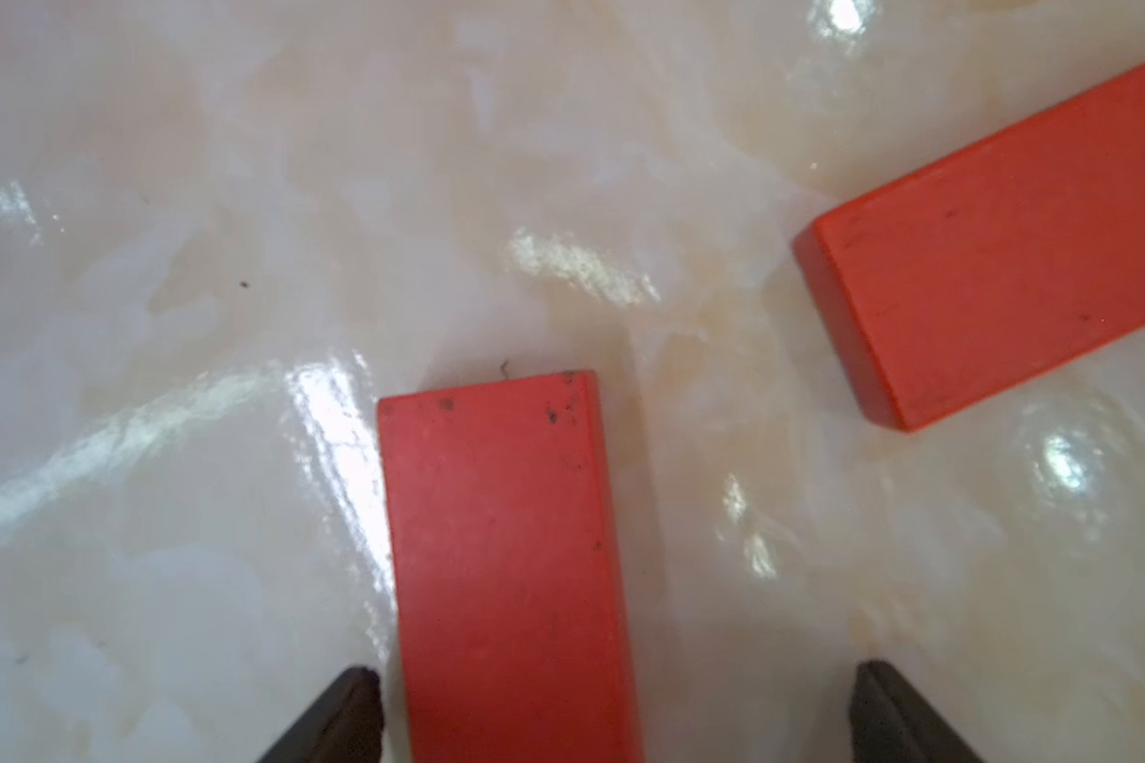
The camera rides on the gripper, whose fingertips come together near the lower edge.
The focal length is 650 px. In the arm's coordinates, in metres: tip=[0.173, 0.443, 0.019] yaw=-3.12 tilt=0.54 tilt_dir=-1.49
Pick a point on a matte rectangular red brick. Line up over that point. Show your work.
Matte rectangular red brick: pixel (509, 617)
Going straight down, the gripper lands at: (607, 710)
Error right in the picture ≈ -0.013 m
Error up in the picture ≈ 0.015 m
Picture right, in the arm's axes = (cos(yaw), sin(yaw)) = (cos(-3.12), sin(-3.12)) = (-1.000, -0.022)
Picture up, in the arm's axes = (-sin(yaw), cos(yaw)) = (0.022, -1.000)
Move = error right · picture right + error up · picture up = -0.013 · (-1.000, -0.022) + 0.015 · (0.022, -1.000) = (0.013, -0.015) m
Goal = tip + move = (0.173, 0.443) + (0.013, -0.015) = (0.186, 0.428) m
Distance to move = √(0.013² + (-0.015)²) = 0.01985 m
Lined up already (within 0.02 m)? 0.01985 < 0.02, so yes
